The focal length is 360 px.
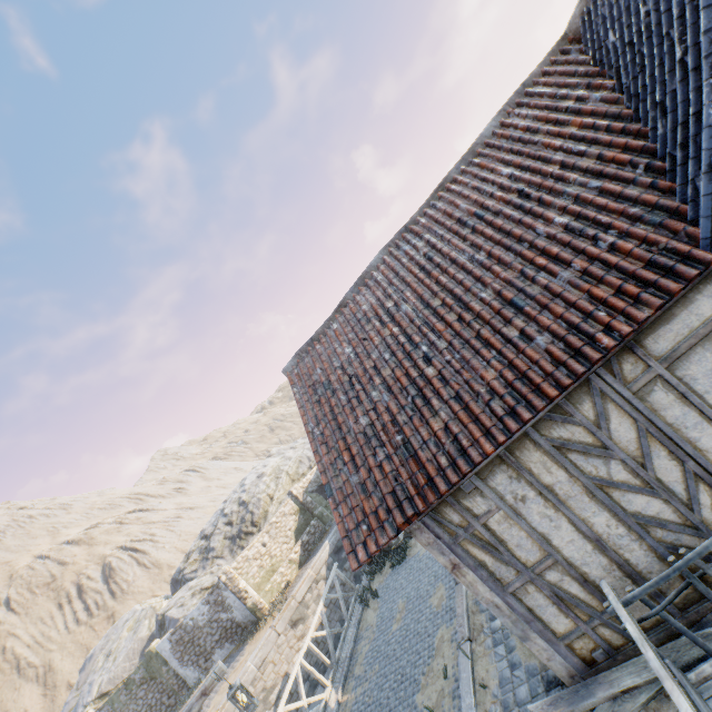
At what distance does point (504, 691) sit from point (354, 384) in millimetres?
5026

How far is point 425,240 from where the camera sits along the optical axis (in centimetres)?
629

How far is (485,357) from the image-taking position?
458cm

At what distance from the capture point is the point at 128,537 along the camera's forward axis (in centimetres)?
5428

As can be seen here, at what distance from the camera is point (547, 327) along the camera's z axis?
13.7 feet

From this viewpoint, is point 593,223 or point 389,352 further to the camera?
point 389,352

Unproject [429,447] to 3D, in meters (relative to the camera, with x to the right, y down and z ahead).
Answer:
(0.96, 1.20, 4.64)

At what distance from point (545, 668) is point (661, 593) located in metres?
2.06

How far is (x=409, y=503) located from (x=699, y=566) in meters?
2.94

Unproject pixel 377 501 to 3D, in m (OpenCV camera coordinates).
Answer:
(0.30, 1.99, 4.88)

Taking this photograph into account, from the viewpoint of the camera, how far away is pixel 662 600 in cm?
406

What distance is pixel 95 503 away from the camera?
2970 inches

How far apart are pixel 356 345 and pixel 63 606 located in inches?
2470

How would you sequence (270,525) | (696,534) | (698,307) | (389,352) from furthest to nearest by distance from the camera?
(270,525) > (389,352) > (696,534) > (698,307)

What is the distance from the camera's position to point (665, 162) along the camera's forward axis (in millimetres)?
3963

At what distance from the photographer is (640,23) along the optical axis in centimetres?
411

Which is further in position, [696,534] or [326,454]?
[326,454]

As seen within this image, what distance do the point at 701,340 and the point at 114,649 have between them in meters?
34.8

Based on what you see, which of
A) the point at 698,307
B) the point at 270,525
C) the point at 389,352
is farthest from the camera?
the point at 270,525

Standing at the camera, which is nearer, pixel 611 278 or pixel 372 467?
pixel 611 278

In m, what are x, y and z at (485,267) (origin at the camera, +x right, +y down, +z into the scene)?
(1.88, -1.28, 5.16)

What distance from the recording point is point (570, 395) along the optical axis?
397 cm

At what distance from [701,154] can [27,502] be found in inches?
4467
